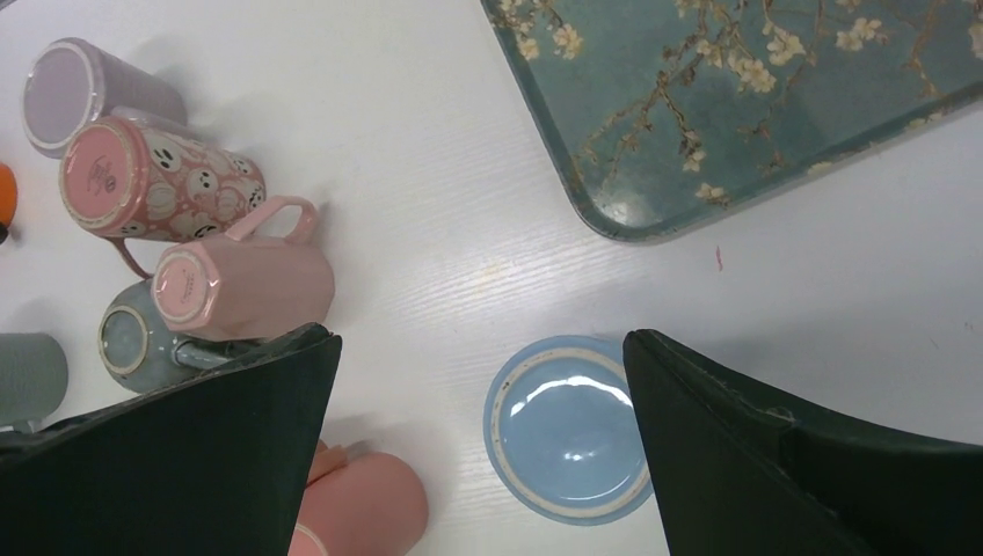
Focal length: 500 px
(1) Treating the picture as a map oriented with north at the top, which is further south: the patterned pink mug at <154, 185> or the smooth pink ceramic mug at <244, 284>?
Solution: the smooth pink ceramic mug
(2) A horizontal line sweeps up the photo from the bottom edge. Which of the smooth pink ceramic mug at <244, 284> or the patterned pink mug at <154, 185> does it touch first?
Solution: the smooth pink ceramic mug
